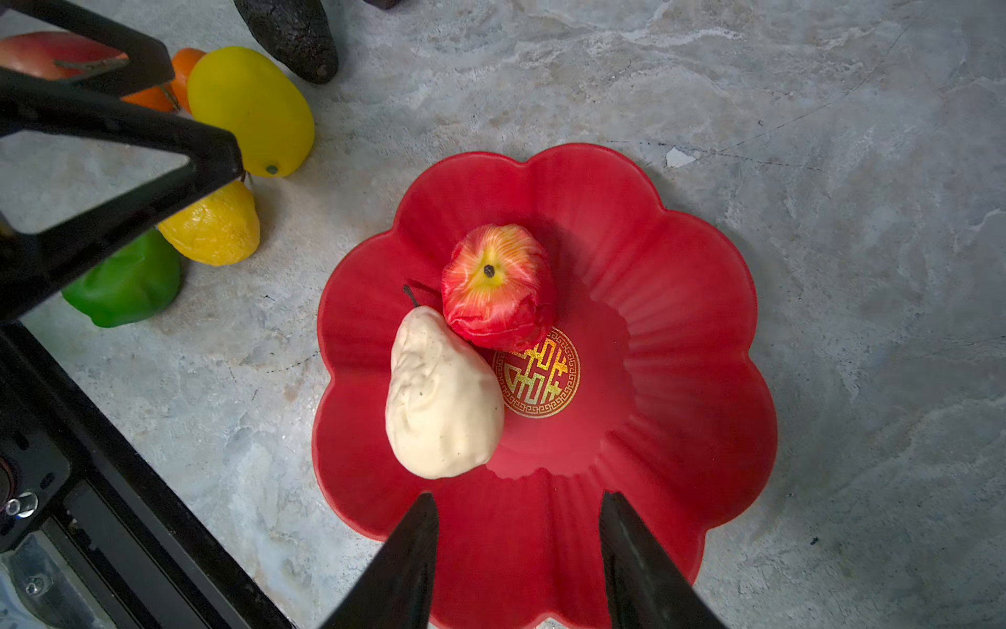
Q1. Pretend the robot grabs the fruit bowl at <680, 326> and brings it to the red apple. Does the gripper carry it left or right in the frame?
(1) right (2) left
A1. 2

Q2. Is a finger opening of 2.6 centimeters too small for the red apple?
(1) No (2) Yes
A2. 2

Q3. Quick one: in the image, is the fruit bowl at <680, 326> right of the beige pear or left of it?
(1) right (2) left
A3. 1

Q4. For a robot that picked up the fruit bowl at <680, 326>, which way would it carry it to reach the wrinkled lemon at <215, 228>, left or right in the frame?
(1) left (2) right
A4. 1

